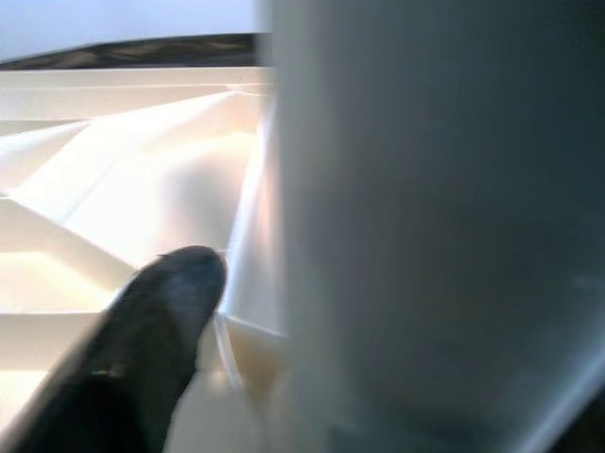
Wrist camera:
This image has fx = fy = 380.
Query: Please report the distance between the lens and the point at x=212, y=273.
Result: 8.9 cm.
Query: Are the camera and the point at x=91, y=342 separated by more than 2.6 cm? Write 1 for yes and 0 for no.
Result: 1
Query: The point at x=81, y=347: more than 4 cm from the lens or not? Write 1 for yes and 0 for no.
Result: 1
